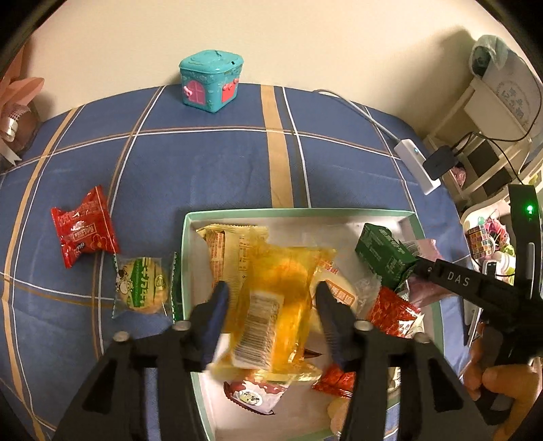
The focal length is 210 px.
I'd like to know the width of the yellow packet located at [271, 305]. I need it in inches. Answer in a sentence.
A gripper closing on the yellow packet located at [271, 305] needs an opening of about 0.8 in.

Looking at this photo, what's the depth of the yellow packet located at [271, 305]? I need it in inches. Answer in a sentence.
Seen from the camera, the yellow packet located at [271, 305] lies at a depth of 4.8 in.

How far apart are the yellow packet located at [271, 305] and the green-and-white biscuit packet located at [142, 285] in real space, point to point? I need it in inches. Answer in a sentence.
distance from the yellow packet located at [271, 305] to the green-and-white biscuit packet located at [142, 285] is roughly 4.5 in

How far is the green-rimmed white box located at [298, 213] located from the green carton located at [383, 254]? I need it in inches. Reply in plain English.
Straight-line distance, the green-rimmed white box to the green carton: 3.7 in.

